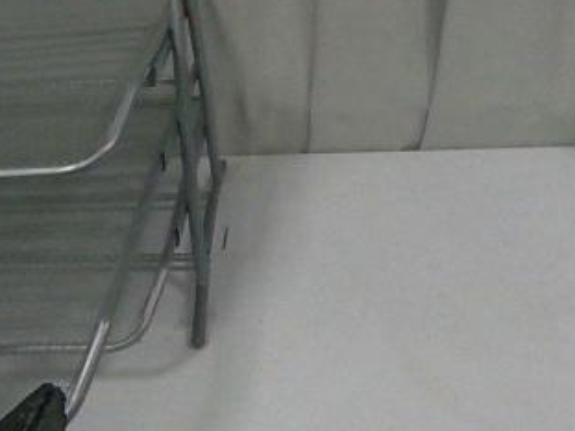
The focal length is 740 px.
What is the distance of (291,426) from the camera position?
44.4 cm

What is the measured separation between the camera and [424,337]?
1.673 feet

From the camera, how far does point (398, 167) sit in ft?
2.371

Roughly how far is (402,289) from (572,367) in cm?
13.3

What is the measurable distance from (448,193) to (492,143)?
0.105 meters

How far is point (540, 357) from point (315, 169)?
30.6 cm

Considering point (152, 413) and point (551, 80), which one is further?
point (551, 80)

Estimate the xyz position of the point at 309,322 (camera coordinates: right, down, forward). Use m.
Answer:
(0.016, 0.077, 0.526)

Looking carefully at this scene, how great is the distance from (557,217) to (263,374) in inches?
12.36

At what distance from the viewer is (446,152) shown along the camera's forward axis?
0.747 m

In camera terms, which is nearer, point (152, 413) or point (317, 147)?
point (152, 413)

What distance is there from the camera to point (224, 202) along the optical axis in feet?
2.201

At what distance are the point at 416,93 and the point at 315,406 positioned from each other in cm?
36.5

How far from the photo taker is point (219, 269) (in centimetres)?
58.3

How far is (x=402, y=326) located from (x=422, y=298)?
0.121 feet

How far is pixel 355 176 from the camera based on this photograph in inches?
27.95

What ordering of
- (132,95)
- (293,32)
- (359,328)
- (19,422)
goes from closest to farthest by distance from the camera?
1. (19,422)
2. (132,95)
3. (359,328)
4. (293,32)

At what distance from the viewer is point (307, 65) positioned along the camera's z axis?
2.299ft

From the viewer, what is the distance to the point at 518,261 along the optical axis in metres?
0.587

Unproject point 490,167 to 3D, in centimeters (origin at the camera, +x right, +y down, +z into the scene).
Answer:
(19.7, -4.7, 71.8)

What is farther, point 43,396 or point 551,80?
point 551,80

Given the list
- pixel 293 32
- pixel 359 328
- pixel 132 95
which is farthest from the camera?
pixel 293 32

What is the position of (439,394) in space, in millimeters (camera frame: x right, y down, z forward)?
(95, 113, 463)
